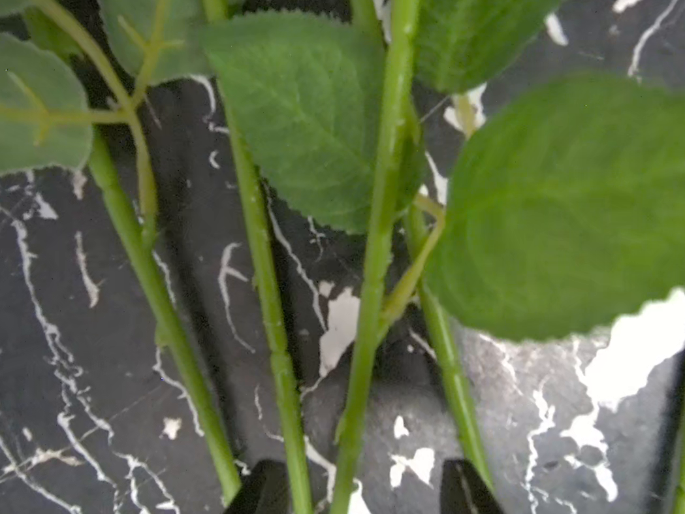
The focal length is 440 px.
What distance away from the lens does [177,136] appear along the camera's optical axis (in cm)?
10.4

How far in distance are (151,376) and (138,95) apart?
0.222 feet

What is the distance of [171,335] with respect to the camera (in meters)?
0.114

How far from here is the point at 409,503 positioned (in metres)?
0.125

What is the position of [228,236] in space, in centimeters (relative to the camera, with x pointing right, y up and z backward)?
(-2.8, 0.5, -10.9)

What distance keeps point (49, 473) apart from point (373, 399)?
96 millimetres

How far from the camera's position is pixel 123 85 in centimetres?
10.2

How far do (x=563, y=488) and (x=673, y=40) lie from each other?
107mm

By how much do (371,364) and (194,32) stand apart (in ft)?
0.256

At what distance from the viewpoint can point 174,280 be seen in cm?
11.4

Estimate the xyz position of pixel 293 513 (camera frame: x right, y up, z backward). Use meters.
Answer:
(-0.013, -0.068, -0.128)

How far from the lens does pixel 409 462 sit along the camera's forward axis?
0.121 metres

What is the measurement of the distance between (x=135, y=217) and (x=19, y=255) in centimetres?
3.3

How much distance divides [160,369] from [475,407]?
0.084m

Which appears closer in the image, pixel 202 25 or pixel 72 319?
pixel 202 25

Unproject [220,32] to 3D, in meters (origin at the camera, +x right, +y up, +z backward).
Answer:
(-0.025, 0.043, -0.090)

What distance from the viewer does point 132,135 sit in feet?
0.340

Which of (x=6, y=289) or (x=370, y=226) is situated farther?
(x=6, y=289)

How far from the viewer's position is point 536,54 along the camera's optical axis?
0.091m

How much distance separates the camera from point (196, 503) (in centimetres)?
13.2
